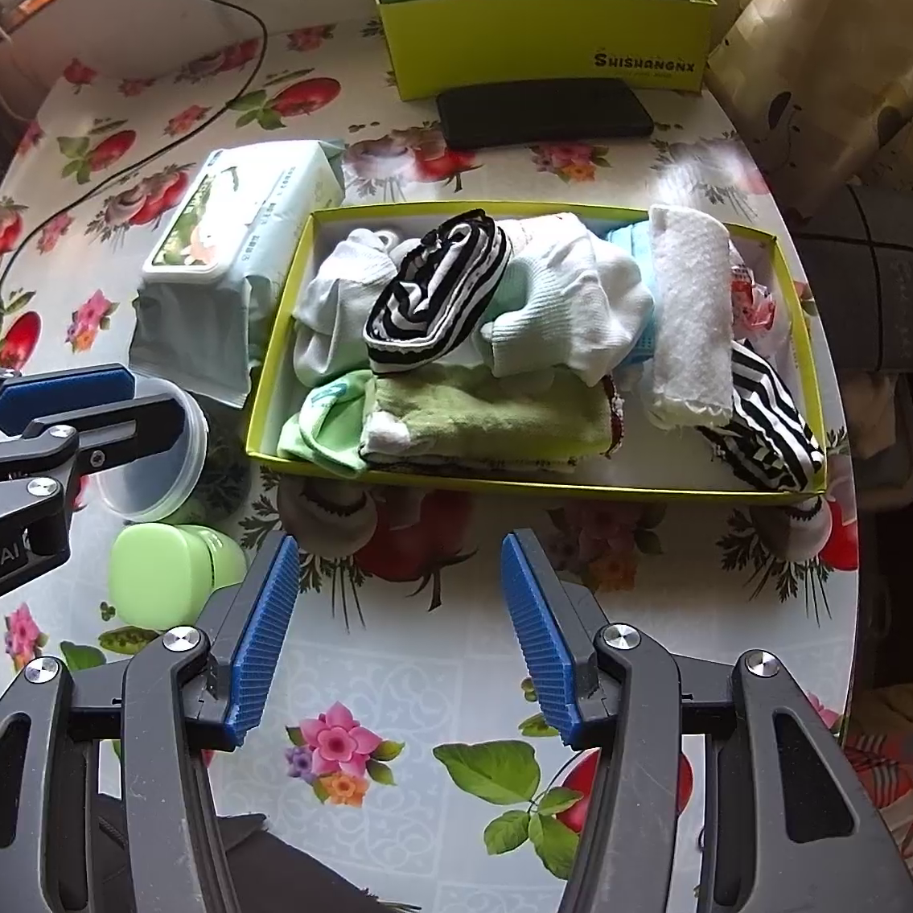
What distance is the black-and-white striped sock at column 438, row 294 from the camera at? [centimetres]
Depth: 19.5cm.

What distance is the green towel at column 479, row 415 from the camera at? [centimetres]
Depth: 19.5cm.

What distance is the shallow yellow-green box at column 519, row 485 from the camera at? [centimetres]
Depth: 19.9cm.

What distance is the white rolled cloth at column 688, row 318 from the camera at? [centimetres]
Depth: 18.8cm.

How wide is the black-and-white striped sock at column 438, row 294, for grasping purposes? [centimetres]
Something like 4.3cm.

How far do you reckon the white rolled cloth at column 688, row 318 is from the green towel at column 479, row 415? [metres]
Approximately 0.104m.

